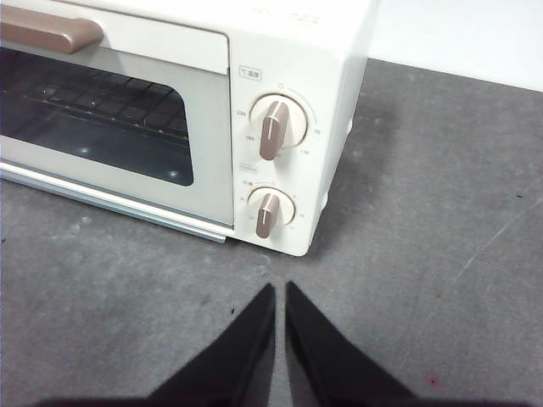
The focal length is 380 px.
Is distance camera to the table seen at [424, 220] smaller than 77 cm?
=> Yes
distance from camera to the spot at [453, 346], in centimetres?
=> 30.2 cm
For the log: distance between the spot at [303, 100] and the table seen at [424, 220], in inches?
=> 9.4 in
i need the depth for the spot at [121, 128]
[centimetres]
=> 29.8 cm
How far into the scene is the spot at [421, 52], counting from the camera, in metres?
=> 0.636 m
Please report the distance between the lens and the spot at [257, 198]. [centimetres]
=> 28.3 cm
